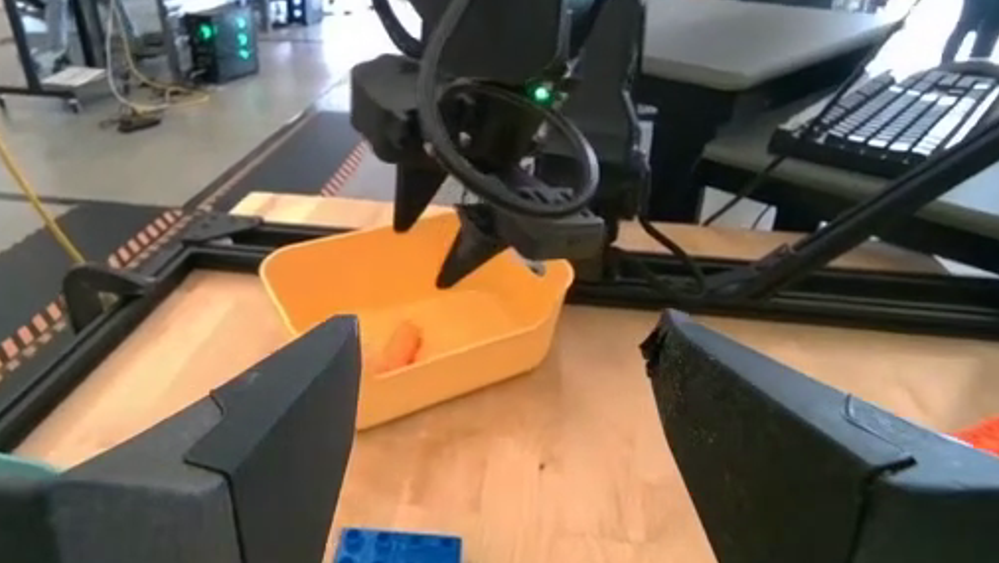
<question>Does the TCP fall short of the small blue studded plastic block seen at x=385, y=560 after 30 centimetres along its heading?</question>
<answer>No.</answer>
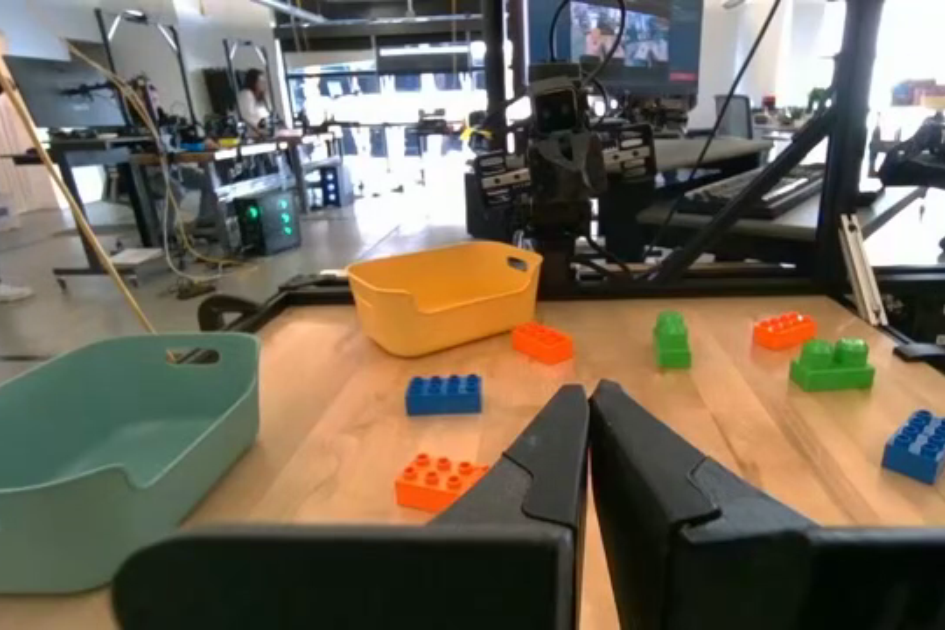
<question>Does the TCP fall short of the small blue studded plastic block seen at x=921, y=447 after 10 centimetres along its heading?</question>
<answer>Yes.</answer>
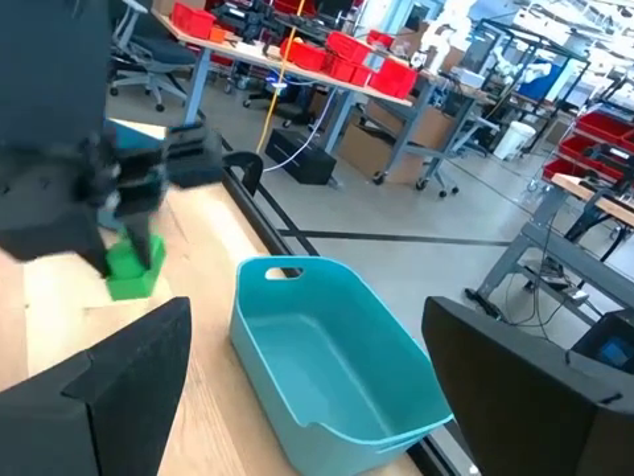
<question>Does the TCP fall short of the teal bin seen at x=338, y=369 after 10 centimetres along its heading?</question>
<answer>Yes.</answer>
